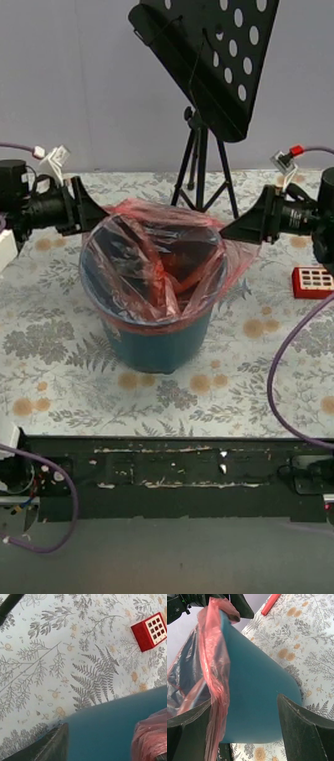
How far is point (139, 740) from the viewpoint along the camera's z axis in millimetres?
131

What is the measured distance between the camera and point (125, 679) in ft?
1.638

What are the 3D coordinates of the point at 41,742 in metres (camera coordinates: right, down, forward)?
(-0.019, 0.029, 0.109)

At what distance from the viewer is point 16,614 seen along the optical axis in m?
0.369

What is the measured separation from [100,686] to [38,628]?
0.146 meters

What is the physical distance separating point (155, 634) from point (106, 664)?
0.161 m

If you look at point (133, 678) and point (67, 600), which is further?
point (133, 678)

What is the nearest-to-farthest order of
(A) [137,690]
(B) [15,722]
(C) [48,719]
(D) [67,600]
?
(B) [15,722] → (C) [48,719] → (D) [67,600] → (A) [137,690]

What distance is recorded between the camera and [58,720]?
37.2 cm

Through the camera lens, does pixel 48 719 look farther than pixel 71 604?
No

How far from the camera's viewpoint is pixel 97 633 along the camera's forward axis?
1.552ft

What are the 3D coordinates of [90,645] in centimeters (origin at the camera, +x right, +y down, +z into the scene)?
(1.3, -5.8, 45.4)

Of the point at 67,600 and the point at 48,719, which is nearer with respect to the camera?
the point at 48,719

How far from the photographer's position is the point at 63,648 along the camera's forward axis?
41.1 centimetres

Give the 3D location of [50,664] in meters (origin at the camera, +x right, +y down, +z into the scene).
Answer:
(-0.050, -0.019, 0.387)

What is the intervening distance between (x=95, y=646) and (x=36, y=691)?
156 millimetres

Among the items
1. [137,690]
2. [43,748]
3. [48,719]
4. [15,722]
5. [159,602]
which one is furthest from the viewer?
[159,602]

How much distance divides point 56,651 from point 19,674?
0.255 feet

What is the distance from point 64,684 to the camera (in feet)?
1.302

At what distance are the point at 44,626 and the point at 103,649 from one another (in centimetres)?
13.1

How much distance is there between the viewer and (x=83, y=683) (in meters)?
0.423

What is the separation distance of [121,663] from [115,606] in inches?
4.95

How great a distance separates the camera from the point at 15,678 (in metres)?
0.344
